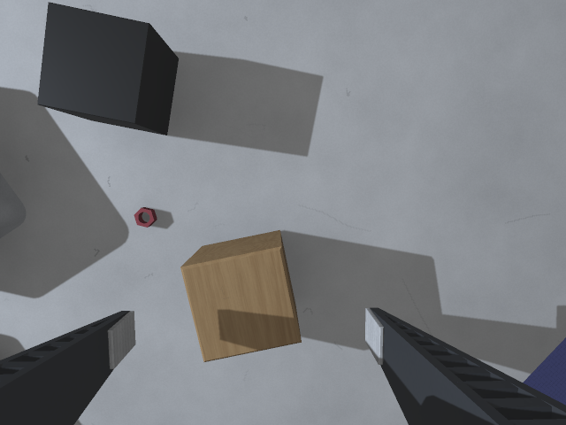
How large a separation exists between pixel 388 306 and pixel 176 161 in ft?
0.479

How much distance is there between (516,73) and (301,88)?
0.385 ft

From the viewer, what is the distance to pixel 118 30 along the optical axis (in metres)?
0.131

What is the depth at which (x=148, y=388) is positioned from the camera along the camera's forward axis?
19.2 centimetres

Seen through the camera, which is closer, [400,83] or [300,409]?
[400,83]

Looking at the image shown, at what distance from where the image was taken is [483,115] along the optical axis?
0.585ft

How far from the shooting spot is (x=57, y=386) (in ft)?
0.268

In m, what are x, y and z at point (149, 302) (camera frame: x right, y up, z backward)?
(-0.076, -0.051, -0.186)

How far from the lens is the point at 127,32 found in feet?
0.431

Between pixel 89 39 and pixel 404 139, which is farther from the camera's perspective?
pixel 404 139

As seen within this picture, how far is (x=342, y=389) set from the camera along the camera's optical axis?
195 mm

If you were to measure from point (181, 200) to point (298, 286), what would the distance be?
0.268ft

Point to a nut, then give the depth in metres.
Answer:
[140,219], 0.177 metres

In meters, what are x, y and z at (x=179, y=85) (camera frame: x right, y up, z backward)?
(-0.055, 0.067, -0.173)

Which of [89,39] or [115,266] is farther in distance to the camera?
[115,266]

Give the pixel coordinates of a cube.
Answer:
[241, 297]

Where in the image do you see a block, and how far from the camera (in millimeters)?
[107, 69], 133 millimeters

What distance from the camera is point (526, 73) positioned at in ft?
0.578

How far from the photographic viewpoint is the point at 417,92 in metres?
0.176

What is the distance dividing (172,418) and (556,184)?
0.261m
